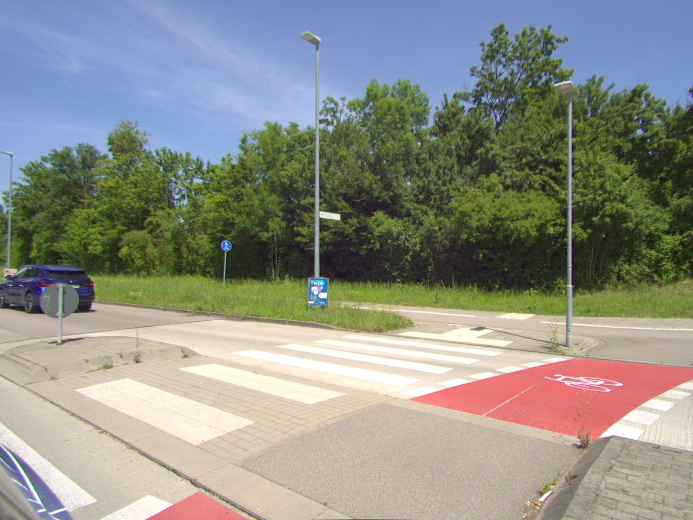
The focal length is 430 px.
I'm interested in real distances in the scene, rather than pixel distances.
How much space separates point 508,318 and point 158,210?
39.2 meters

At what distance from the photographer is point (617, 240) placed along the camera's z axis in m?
17.8

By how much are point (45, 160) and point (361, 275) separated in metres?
52.4

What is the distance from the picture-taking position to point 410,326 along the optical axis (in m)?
11.6

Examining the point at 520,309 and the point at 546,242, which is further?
the point at 546,242

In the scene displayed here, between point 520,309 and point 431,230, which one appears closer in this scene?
point 520,309

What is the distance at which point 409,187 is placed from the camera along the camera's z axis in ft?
74.4

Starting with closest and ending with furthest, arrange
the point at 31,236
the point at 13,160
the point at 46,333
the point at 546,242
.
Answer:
1. the point at 46,333
2. the point at 546,242
3. the point at 13,160
4. the point at 31,236

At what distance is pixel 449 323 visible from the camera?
12.2m

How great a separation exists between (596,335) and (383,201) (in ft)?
47.6

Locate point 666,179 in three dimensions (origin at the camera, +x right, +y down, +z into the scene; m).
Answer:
(15.42, -3.77, 20.13)

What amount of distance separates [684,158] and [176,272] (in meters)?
35.6

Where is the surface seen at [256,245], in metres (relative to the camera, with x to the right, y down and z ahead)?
(-6.27, -0.98, 30.61)

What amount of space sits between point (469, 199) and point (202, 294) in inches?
473

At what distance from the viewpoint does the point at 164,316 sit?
15.6m

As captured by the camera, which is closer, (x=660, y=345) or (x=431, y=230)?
(x=660, y=345)

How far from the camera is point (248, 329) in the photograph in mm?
11740

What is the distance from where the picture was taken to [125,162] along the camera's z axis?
4774 cm

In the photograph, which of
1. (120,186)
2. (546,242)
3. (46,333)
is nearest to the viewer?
(46,333)

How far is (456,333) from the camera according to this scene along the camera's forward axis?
1053 cm

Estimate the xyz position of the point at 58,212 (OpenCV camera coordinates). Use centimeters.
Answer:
(-3744, -604, 5799)

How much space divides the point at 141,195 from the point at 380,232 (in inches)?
1323

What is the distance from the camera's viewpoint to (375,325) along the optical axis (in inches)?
439
